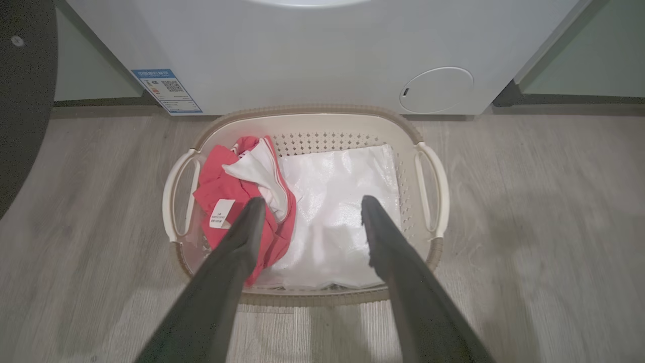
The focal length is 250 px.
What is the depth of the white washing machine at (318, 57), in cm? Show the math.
True span ~ 60.3 cm
Edge pixels: (117, 57), (530, 57)
Span in pixels = 530 - 117 = 413 px
Distance from the camera = focal length * true span / span in pixels = 250 * 60.3 / 413 = 36.5 cm
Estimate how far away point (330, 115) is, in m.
0.342
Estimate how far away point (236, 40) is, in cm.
32.9
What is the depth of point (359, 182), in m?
0.386
